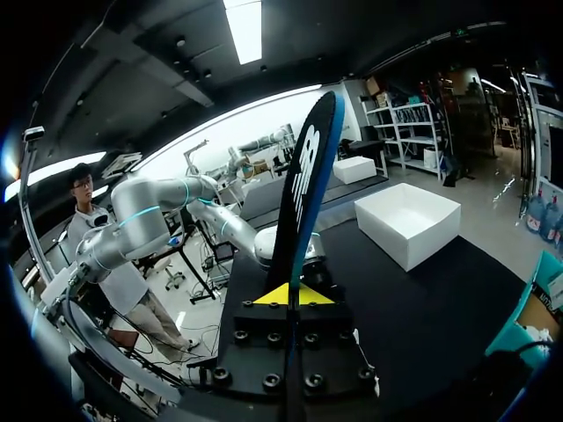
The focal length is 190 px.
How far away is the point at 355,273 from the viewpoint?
1.995 ft

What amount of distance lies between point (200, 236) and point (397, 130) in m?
5.12

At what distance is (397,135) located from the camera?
131.74 inches

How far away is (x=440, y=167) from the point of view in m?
2.44

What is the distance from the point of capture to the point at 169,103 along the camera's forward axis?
9.949ft

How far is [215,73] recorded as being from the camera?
280.9 cm

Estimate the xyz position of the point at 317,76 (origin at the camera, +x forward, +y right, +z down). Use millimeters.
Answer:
(3830, 588, -3708)

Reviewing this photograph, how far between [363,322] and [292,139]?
1.51 m

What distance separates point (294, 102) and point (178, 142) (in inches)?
128.45

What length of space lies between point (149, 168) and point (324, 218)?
5498 mm

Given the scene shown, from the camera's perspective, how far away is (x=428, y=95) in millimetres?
1958

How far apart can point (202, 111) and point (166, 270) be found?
392.8 cm

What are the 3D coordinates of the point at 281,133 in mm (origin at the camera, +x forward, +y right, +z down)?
(1512, -121, -733)

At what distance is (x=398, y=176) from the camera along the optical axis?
3342 millimetres

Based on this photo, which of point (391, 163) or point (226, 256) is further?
point (391, 163)

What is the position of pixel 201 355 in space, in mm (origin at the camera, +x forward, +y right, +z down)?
(1150, -835, 1251)

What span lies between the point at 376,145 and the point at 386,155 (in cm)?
171.5

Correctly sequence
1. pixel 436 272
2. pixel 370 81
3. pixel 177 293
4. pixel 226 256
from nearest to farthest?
1. pixel 436 272
2. pixel 226 256
3. pixel 177 293
4. pixel 370 81

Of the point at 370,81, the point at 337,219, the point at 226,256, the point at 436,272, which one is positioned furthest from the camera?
the point at 370,81

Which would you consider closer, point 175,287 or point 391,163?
point 175,287

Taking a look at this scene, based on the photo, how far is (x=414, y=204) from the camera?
0.75m

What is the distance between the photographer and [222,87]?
3641 millimetres

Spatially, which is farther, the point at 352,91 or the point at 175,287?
the point at 352,91
